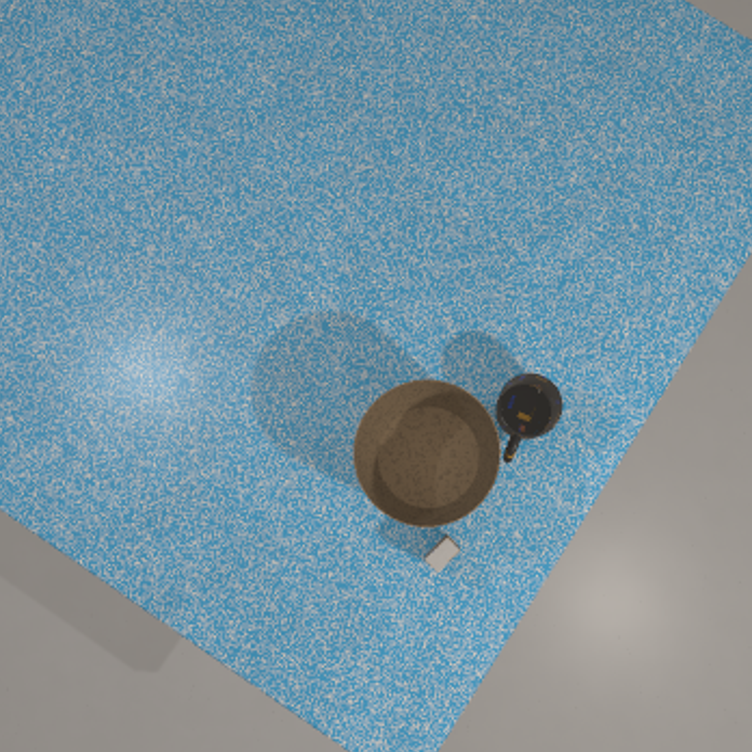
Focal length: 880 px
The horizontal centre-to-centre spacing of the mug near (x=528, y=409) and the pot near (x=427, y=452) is 4.9 in.
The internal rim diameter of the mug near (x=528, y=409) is 2.6 in.
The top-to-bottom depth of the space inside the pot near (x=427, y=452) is 4.5 in.
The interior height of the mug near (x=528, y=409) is 2.9 in.
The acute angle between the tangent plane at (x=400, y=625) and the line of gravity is 90 degrees.
